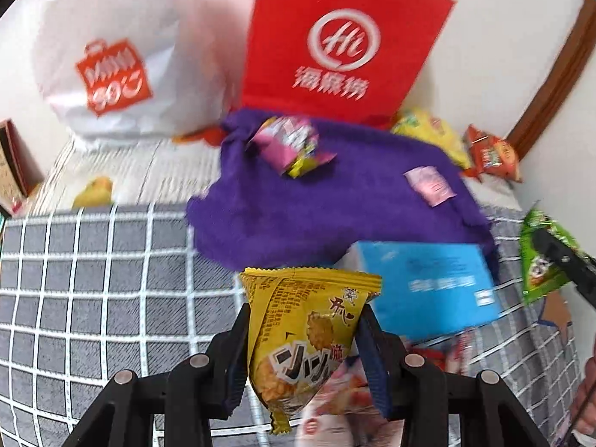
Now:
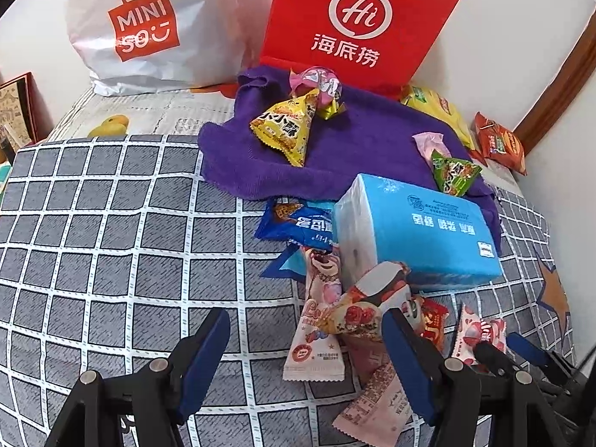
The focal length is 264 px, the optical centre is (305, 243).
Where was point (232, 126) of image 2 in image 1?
[220, 193]
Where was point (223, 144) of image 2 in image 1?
[212, 219]
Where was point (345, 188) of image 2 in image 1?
[342, 251]
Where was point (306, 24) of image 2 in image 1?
[287, 58]
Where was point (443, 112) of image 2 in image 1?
[435, 133]
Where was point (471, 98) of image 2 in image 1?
[462, 110]
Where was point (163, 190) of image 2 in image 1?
[158, 270]
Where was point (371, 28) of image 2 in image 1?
[357, 56]
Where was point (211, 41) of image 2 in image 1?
[187, 88]
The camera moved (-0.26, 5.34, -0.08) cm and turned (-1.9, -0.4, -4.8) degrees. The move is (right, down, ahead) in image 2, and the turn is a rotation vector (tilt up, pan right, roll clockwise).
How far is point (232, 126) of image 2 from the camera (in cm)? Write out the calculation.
Same point in image 1: (220, 193)
Lens distortion: too large to triangulate
Estimated depth: about 23.1 cm
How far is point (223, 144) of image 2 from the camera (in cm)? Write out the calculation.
Same point in image 1: (212, 219)
Lens distortion: too large to triangulate
Estimated depth: about 20.3 cm
